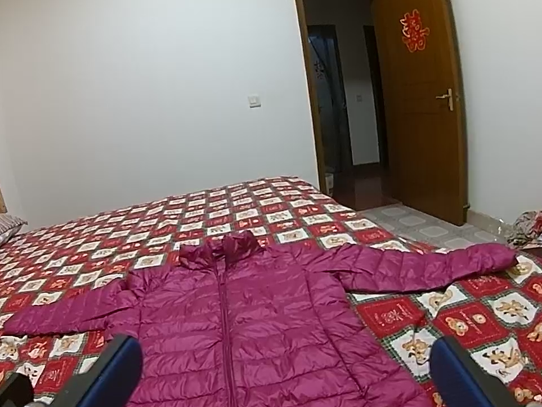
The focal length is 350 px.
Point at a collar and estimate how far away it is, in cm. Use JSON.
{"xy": [232, 247], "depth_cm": 74.2}
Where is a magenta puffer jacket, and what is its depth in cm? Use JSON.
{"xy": [266, 387], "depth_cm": 39.3}
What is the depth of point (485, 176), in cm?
203.8
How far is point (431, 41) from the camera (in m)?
2.008
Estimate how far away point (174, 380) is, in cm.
41.4
